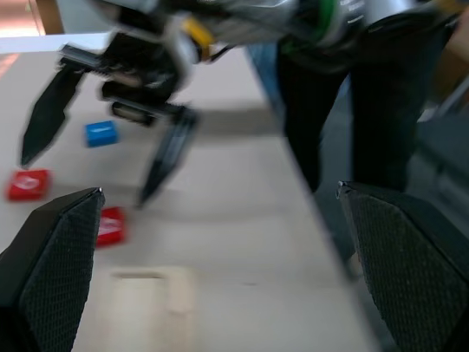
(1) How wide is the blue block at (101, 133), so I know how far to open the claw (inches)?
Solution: That'd be about 1.1 inches.
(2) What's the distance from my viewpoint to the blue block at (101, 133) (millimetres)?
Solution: The depth is 327 millimetres.
